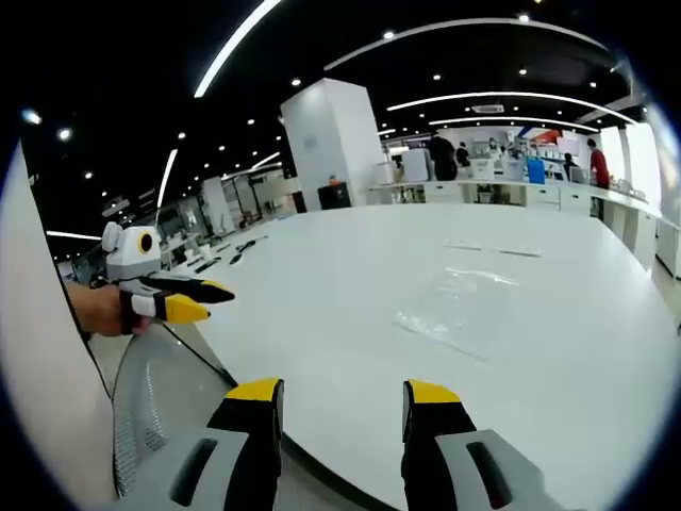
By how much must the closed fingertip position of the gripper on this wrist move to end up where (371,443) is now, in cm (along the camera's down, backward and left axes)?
(11.7, -5.1, -2.0)

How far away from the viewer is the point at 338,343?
33.6cm

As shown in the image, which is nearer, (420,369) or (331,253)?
(420,369)

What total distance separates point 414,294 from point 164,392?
43.3 centimetres

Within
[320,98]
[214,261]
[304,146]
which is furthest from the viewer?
[304,146]

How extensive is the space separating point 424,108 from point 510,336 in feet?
21.948

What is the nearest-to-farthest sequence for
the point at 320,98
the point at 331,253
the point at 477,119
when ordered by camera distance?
the point at 331,253, the point at 320,98, the point at 477,119

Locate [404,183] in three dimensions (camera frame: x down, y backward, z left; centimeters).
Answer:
(-108.6, -249.5, -76.9)

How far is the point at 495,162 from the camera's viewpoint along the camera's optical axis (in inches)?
74.18

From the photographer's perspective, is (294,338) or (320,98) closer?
(294,338)

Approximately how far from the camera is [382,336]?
0.326m

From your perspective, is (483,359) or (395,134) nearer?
(483,359)

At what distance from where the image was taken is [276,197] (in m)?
6.046

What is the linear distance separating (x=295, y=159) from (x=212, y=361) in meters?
3.696

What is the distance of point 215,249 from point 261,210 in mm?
5041

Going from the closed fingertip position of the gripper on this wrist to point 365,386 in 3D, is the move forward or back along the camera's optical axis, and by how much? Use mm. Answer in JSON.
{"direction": "forward", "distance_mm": 123}

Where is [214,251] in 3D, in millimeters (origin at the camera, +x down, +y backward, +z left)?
(-143, -1324, 844)

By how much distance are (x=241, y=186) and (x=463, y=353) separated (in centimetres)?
694.7

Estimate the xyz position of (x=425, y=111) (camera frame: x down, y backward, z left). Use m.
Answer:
(-4.623, -4.852, -2.387)

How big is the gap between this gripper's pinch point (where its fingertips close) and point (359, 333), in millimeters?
223

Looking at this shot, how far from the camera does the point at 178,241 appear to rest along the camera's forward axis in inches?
173.96

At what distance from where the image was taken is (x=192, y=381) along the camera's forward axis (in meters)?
0.247

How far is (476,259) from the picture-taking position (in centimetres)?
46.6

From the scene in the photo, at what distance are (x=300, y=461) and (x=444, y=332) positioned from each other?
257 mm

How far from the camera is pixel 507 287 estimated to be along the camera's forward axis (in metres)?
0.340

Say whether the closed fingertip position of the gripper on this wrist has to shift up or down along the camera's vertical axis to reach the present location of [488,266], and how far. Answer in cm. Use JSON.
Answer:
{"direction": "up", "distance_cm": 7.0}

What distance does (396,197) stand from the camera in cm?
331.1
